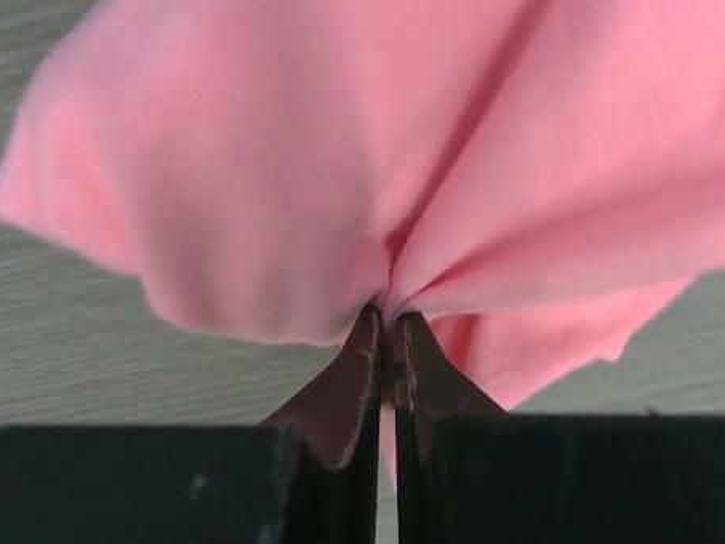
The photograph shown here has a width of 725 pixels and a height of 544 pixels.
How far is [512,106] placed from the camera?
0.144 metres

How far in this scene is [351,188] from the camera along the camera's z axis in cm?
15.6

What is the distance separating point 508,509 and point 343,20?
0.130m

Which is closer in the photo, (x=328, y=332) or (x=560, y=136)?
(x=560, y=136)

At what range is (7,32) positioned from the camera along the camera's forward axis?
0.159 meters

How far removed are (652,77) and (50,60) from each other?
145 millimetres

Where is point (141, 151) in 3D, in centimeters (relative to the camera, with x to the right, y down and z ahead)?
(-5.3, -2.9, 15.3)

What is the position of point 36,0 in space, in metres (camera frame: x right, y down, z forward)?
(-0.079, -0.066, 0.155)

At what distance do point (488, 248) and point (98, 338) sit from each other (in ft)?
0.379

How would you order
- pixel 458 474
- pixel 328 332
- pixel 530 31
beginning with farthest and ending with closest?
pixel 328 332, pixel 530 31, pixel 458 474

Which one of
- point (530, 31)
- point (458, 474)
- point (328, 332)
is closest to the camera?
point (458, 474)

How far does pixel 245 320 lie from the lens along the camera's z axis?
175 millimetres

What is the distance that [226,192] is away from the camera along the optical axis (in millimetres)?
159

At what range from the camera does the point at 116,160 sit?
15.5 cm

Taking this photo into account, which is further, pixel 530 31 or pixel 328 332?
pixel 328 332

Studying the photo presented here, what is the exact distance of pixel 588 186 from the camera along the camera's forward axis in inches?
5.88

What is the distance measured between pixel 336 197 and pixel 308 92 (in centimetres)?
2.6

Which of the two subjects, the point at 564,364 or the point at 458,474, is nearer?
the point at 458,474

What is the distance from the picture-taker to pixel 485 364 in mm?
172

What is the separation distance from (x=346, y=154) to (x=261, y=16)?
1.44 inches

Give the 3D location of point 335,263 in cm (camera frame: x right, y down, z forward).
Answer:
(-0.7, -0.2, 16.1)

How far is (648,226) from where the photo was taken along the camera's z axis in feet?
0.494

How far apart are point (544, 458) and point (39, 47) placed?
169mm
